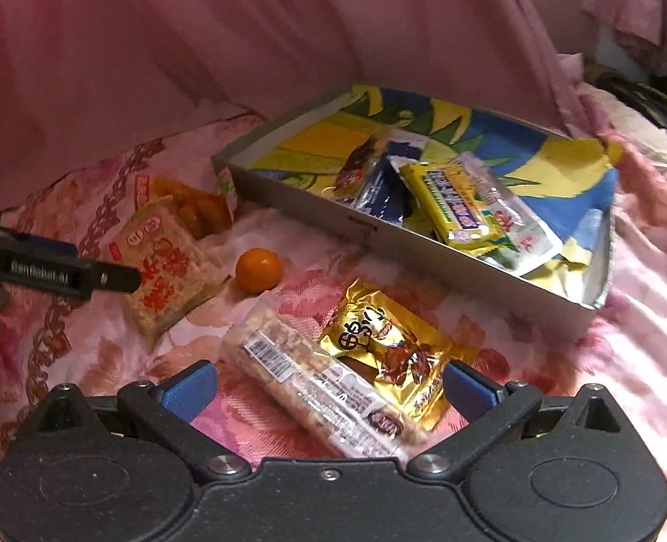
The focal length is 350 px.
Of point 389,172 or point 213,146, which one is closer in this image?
point 389,172

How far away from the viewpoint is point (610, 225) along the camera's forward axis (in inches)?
8.24

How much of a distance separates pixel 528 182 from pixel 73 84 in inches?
27.00

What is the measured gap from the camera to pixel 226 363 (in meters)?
0.21

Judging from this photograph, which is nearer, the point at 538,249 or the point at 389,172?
the point at 538,249

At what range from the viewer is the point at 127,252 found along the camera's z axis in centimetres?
24.8

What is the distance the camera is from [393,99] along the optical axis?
16.29 inches

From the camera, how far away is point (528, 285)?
0.18 m

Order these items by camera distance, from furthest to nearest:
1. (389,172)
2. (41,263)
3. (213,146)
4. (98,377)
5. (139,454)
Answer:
1. (213,146)
2. (389,172)
3. (98,377)
4. (41,263)
5. (139,454)

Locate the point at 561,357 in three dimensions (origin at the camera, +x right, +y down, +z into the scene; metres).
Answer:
(0.156, 0.058, 0.197)

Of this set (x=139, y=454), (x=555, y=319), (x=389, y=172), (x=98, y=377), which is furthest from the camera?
(x=389, y=172)

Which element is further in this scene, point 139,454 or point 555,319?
point 555,319

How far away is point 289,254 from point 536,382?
201mm

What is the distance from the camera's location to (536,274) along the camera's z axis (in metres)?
0.22

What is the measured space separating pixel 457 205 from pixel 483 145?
0.533ft

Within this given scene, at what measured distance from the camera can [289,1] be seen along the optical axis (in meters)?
0.40

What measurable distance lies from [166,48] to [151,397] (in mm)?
562

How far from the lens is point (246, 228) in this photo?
0.963 ft

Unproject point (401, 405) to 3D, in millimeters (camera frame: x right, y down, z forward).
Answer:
(39, 77, 189)

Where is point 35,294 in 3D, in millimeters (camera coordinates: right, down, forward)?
(-305, 21, 262)

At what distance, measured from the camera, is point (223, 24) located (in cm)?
39.6

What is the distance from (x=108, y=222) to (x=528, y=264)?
39.6 cm

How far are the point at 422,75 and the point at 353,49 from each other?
0.11m
